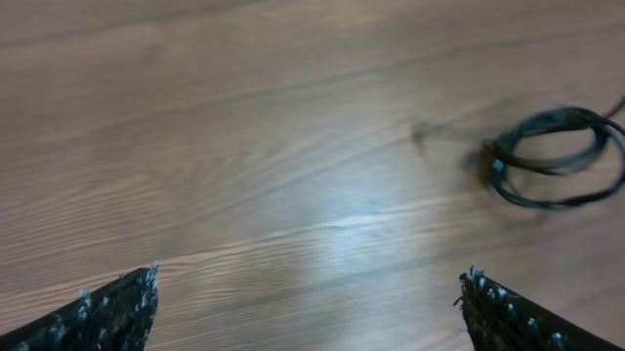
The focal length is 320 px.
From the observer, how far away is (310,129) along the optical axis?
456mm

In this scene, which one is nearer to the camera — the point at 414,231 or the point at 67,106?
the point at 414,231

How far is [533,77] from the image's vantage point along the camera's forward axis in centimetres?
47.7

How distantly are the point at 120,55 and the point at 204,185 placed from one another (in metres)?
0.257

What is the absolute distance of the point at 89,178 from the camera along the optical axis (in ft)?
1.432

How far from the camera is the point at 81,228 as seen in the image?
1.372 ft

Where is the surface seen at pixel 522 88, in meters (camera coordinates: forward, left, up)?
(0.472, -0.315, 0.132)

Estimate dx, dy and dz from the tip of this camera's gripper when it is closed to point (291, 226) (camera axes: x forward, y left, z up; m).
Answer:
(0.324, 0.028, -0.033)

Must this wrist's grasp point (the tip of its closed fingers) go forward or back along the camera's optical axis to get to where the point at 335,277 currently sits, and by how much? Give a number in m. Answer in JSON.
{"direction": "forward", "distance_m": 0.308}

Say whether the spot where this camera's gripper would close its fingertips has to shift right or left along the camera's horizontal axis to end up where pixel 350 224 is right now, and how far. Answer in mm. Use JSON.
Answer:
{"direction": "right", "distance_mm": 49}

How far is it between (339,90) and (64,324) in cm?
44.6

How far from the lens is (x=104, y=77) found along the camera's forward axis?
478 millimetres

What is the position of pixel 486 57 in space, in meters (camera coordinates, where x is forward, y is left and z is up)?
(0.486, -0.267, 0.184)

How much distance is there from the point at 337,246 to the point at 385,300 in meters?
0.089

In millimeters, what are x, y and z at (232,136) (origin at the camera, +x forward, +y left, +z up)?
(453, 115, 57)

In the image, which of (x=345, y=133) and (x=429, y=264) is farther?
(x=345, y=133)

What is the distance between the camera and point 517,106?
18.28 inches

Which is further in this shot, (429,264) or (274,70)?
(274,70)

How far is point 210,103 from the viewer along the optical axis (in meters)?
0.466

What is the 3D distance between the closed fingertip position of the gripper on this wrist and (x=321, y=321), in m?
0.329

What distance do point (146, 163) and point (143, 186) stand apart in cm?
3.4

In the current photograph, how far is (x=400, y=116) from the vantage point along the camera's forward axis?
46.0 cm

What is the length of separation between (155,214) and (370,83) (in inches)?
14.03

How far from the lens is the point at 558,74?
47.8 cm

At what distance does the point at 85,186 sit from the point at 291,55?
34.9 centimetres
